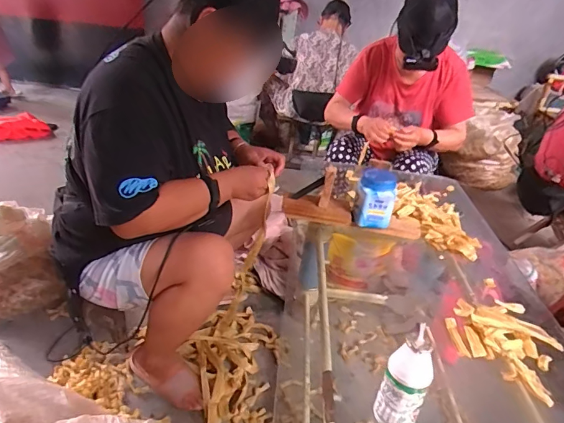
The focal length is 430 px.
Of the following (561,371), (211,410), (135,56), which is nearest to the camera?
(561,371)

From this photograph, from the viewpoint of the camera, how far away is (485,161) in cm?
224.8

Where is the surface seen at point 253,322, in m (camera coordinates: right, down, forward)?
(-0.088, 0.335, 1.290)

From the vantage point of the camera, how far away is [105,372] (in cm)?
104.9

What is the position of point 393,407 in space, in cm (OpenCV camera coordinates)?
(13.7, 24.3, 54.4)

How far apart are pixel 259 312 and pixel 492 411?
657 mm

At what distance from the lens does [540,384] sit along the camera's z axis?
66.4 cm

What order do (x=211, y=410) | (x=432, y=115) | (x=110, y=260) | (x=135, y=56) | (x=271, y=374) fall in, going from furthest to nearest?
(x=432, y=115)
(x=271, y=374)
(x=211, y=410)
(x=110, y=260)
(x=135, y=56)

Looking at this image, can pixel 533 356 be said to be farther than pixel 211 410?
No

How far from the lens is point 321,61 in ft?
6.866

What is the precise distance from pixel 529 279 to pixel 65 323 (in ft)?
4.848

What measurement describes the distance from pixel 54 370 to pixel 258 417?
20.41 inches

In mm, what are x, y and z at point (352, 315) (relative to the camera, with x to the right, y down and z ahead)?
(219, 324, 1363)

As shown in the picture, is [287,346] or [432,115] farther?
[432,115]

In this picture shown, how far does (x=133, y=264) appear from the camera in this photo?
2.916 ft

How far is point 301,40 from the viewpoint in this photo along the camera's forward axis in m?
2.109

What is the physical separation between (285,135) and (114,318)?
4.975 feet

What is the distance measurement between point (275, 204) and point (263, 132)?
3.627ft

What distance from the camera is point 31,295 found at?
115.8cm

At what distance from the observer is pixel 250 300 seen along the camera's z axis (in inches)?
54.32

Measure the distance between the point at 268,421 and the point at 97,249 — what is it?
567 mm

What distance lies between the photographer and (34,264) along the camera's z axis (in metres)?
1.180

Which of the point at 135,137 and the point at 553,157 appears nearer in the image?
the point at 135,137
